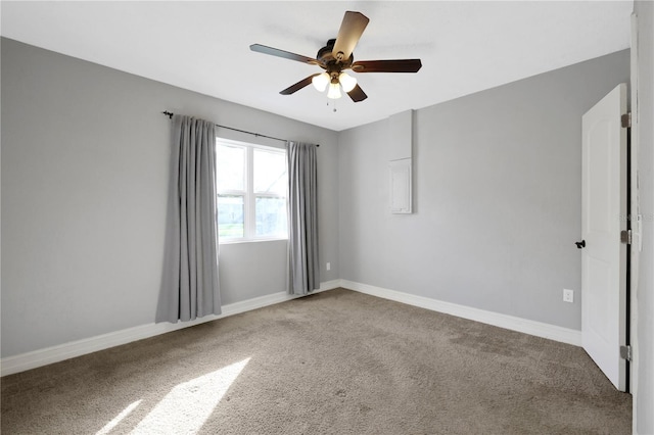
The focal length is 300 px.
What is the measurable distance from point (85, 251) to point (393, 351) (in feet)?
9.57

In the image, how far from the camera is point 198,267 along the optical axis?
3246mm

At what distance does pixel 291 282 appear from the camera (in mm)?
4293

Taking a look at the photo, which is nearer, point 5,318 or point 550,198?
point 5,318

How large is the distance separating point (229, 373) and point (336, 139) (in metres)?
3.80

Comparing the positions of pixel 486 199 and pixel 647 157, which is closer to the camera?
pixel 647 157

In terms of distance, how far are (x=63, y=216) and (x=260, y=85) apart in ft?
7.19

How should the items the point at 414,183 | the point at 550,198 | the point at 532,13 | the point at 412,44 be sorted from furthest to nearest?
the point at 414,183, the point at 550,198, the point at 412,44, the point at 532,13

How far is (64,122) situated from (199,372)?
7.91 feet

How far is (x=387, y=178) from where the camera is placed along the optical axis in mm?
4305

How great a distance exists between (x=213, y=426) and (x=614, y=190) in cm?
313

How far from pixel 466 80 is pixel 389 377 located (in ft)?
9.58

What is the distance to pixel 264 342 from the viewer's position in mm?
2879

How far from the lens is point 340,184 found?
4.99m

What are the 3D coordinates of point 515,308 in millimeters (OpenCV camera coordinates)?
(1985, 963, 3129)

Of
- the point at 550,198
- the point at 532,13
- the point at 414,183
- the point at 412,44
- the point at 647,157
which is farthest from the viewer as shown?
the point at 414,183

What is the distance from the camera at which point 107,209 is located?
2.80 meters

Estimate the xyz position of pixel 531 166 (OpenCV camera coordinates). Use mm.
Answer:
(2075, -512, 3010)

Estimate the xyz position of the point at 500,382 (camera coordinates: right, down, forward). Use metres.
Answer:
(1.27, 1.21, 2.18)

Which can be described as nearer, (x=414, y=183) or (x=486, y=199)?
(x=486, y=199)

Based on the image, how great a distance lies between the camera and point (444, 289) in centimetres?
370

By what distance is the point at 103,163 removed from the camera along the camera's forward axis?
109 inches

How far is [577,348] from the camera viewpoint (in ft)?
8.79
